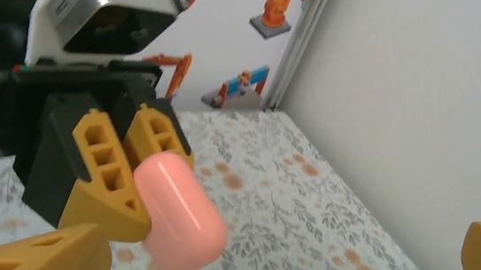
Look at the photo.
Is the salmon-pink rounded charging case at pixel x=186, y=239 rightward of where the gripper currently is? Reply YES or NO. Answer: NO
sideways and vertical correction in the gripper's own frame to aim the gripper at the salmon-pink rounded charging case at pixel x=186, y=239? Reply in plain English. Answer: Go 0.046 meters left and 0.050 meters down.
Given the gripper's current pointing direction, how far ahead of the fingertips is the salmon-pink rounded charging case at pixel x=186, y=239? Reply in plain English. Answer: Roughly 0.049 meters.
